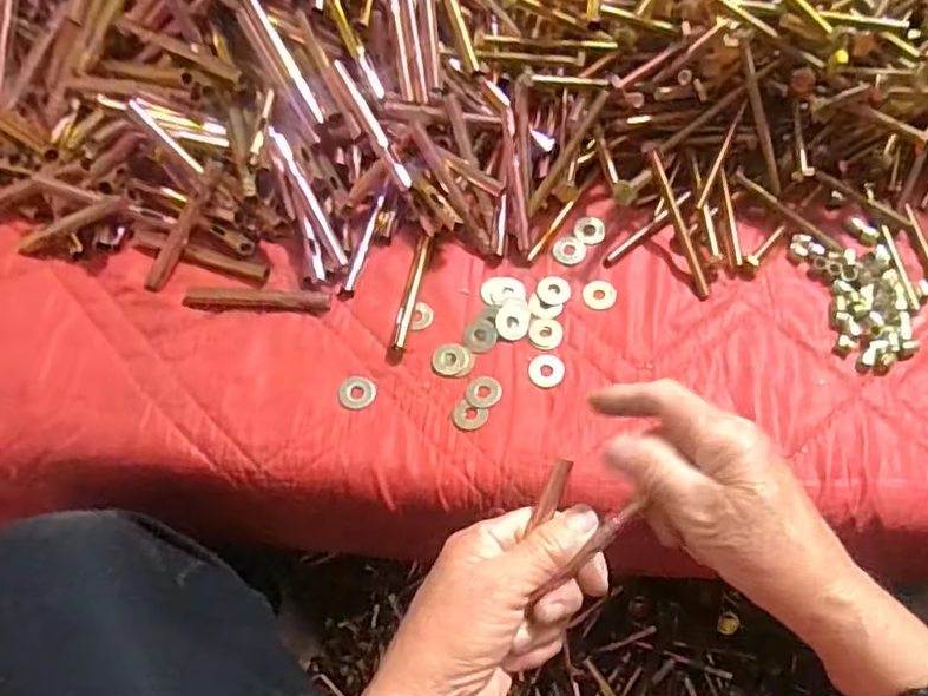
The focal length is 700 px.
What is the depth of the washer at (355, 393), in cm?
43.0
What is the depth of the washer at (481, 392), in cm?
43.2
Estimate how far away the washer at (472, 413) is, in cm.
42.6
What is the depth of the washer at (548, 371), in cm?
43.7
